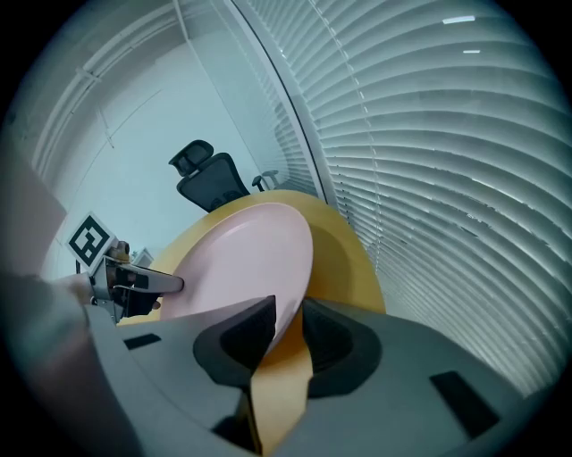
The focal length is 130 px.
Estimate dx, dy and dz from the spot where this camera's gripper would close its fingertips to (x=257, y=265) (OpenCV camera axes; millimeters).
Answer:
(-31, -8, 59)

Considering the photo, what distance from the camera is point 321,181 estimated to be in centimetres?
34.1

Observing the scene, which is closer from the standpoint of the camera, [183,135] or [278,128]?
[278,128]

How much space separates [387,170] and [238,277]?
0.898ft

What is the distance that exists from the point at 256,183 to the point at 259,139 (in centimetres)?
54.6

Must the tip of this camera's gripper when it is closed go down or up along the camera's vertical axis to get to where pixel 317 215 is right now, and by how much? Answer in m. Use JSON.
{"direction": "up", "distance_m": 0.082}

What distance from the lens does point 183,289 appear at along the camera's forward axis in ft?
0.533

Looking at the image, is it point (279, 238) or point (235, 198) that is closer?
point (279, 238)

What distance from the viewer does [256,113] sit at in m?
0.512

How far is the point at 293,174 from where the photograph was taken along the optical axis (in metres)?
0.591

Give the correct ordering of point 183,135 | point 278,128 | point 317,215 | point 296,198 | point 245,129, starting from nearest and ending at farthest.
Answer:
1. point 317,215
2. point 296,198
3. point 278,128
4. point 245,129
5. point 183,135

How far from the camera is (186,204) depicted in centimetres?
136.8

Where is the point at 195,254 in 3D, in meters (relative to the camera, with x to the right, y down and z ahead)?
(-0.158, 0.042, 0.203)

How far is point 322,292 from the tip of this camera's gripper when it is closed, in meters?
0.062

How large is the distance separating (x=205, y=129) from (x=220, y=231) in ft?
4.780

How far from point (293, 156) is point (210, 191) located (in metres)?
0.825

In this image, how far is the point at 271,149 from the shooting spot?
25.70 inches

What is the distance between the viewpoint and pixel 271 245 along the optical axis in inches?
6.80

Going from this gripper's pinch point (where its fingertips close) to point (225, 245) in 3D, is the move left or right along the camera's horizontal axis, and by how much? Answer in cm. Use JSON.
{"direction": "left", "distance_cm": 9.3}

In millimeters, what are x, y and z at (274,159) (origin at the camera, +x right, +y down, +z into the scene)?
(-72, -399, 705)

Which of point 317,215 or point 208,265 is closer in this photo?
point 208,265

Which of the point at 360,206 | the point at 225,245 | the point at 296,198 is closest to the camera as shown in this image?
the point at 225,245

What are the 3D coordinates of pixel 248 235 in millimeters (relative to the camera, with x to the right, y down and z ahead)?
(-59, 8, 202)

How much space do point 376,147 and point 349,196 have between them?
155 millimetres

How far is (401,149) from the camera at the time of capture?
134mm

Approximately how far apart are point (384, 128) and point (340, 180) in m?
0.178

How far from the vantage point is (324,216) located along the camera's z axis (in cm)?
24.8
